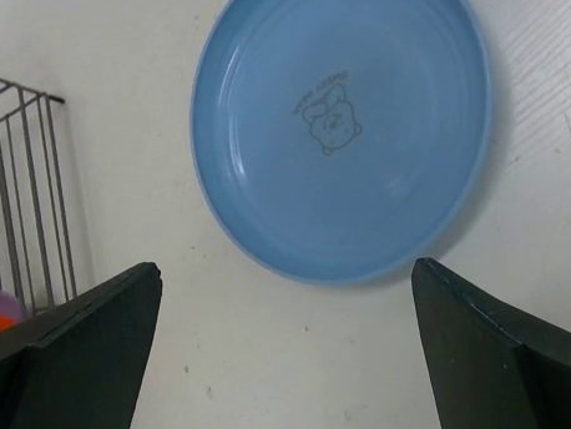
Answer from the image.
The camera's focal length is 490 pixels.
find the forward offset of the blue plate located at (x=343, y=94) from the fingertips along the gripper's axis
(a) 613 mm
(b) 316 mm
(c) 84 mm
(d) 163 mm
(d) 163 mm
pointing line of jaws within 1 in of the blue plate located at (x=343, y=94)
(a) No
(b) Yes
(a) No
